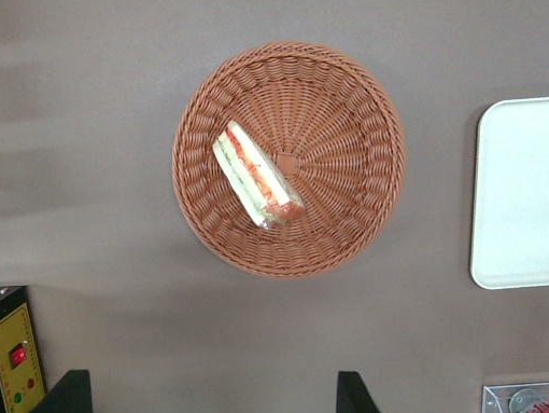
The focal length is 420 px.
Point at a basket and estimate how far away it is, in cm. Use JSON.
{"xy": [353, 109], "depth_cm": 54.5}
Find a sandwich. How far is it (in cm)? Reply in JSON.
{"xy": [256, 176], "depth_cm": 48.3}
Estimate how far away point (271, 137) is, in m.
0.554
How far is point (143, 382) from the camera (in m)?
0.664
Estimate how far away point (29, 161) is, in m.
0.582
